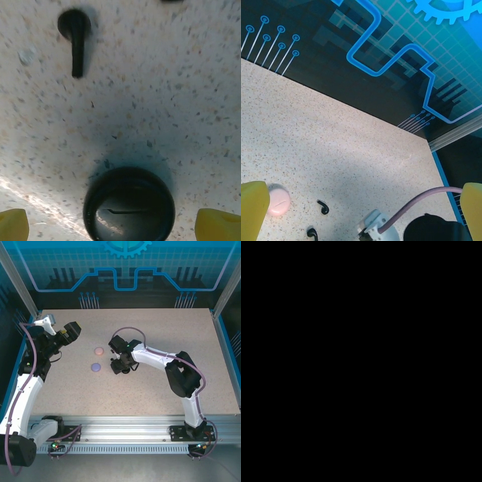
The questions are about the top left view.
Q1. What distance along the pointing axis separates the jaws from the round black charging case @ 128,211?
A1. Approx. 0.016 m.

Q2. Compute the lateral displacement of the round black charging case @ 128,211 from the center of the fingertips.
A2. Estimate: 0.009 m to the right.

